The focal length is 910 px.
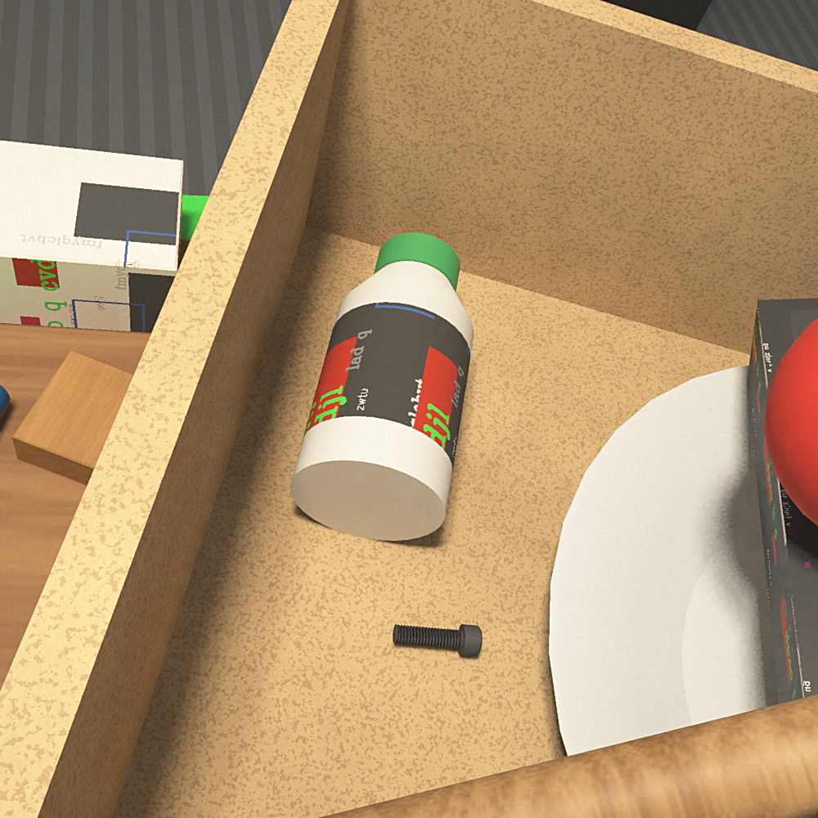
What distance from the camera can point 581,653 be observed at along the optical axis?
0.265 meters

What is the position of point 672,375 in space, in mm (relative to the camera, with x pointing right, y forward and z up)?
(105, 359, 13)

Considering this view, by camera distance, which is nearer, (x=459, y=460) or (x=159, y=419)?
(x=159, y=419)

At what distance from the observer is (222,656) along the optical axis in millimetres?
261

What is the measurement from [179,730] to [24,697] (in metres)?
0.121

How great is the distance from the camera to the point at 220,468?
0.273m

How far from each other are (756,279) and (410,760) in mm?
215

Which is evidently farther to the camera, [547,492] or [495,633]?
[547,492]

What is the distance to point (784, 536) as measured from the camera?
24.9 centimetres

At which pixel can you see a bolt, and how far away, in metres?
(442, 638), 0.272 metres

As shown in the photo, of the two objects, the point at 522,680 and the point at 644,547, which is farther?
the point at 644,547

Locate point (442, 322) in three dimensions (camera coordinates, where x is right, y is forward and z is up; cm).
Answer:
(1.1, 28.7, 2.7)

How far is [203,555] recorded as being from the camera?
0.276 meters

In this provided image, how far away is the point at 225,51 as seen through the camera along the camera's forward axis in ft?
5.685

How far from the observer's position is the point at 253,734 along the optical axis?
0.825 ft

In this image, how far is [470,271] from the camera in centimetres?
36.2

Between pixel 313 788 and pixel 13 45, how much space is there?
169.6 cm

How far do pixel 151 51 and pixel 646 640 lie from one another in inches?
65.93
